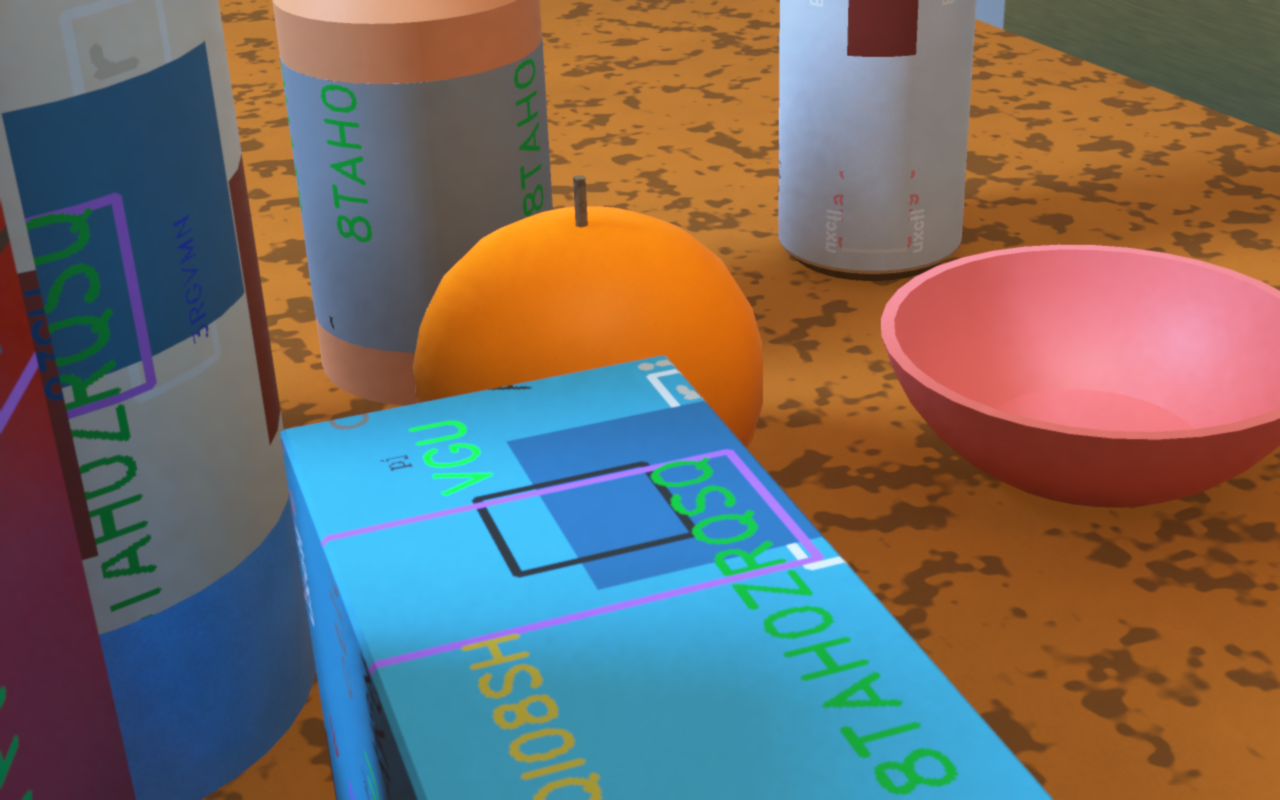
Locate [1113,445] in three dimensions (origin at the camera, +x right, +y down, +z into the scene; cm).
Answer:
(9.3, 0.9, 33.1)

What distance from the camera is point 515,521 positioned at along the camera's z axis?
226mm

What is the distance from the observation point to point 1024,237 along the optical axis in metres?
0.50

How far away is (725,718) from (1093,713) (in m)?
0.14

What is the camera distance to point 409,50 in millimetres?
376

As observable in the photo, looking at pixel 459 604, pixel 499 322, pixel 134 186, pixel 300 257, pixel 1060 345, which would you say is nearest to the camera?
pixel 459 604

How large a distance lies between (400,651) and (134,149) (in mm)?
92

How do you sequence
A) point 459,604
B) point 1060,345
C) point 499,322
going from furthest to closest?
point 1060,345 → point 499,322 → point 459,604

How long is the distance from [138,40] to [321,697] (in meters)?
0.11

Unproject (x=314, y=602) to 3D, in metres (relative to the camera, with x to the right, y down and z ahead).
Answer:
(-0.048, 0.030, 0.251)

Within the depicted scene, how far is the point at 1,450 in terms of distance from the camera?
17.3 cm

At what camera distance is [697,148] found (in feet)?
1.89

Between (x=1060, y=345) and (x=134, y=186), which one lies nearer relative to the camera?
(x=134, y=186)

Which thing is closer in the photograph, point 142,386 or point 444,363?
point 142,386

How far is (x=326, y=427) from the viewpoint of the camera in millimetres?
250

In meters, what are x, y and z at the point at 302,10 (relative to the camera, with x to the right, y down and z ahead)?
(-0.076, -0.088, 0.380)

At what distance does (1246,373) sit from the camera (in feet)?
1.27

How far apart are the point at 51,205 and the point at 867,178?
0.26 metres

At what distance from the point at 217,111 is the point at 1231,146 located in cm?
39.9

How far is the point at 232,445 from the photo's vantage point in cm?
27.8

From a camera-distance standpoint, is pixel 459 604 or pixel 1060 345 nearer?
pixel 459 604

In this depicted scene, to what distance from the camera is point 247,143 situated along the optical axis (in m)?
0.60

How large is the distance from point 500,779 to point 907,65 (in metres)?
0.30
